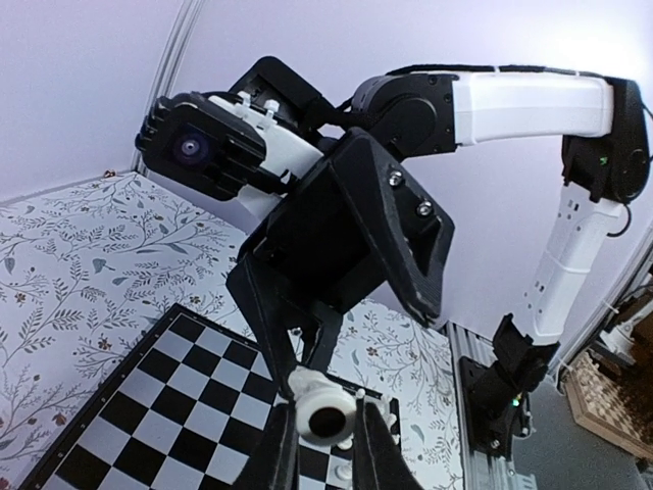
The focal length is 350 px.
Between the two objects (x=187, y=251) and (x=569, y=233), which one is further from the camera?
(x=187, y=251)

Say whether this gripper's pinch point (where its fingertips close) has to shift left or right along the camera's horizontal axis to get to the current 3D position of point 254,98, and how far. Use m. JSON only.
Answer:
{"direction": "left", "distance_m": 0.045}

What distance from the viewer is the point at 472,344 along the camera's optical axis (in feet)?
1.983

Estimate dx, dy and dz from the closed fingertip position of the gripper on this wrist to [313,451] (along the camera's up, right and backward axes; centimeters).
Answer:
(-13.5, -0.9, -17.6)

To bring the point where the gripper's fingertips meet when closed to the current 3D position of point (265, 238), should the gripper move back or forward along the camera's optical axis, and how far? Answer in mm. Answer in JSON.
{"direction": "forward", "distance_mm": 81}

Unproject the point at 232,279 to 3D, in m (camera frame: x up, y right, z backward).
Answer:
(-0.020, -0.046, -0.171)

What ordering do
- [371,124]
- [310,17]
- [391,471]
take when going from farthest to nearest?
[310,17]
[371,124]
[391,471]

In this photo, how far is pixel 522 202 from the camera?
555 millimetres

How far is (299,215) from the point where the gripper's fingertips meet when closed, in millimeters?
97

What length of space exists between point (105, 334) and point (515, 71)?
1.474 feet

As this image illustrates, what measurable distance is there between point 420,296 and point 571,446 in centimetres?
59.8

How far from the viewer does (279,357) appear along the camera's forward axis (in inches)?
5.09

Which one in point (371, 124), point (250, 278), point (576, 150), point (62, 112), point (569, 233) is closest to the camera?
point (250, 278)

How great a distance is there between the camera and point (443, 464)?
0.322m

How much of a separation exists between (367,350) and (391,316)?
0.124 meters

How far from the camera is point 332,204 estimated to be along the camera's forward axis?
0.164 metres

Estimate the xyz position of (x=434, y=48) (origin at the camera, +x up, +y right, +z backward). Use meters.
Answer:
(0.322, 0.186, -0.505)

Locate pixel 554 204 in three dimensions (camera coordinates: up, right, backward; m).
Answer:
(0.065, 0.424, -0.540)

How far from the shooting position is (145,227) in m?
0.493

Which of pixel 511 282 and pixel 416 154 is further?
pixel 511 282

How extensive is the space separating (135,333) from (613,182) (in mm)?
507

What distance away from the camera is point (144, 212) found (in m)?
0.528

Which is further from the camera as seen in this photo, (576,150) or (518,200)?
(518,200)

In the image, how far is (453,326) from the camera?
0.640 m

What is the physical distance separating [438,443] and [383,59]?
1.892 feet

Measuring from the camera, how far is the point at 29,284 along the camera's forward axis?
0.945 feet

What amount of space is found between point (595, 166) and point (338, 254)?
29.7 cm
